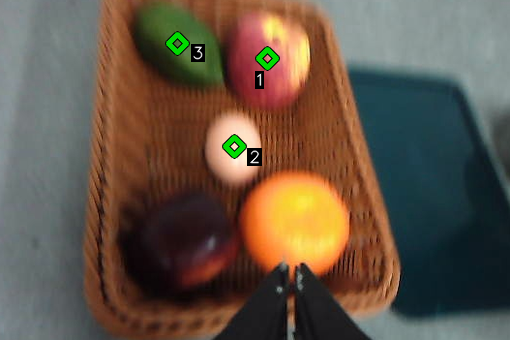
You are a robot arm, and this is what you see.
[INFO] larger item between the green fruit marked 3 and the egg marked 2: the green fruit
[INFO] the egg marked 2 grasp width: 0.041 m
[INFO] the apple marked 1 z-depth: 0.344 m
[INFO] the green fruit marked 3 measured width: 0.053 m
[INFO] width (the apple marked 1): 0.068 m
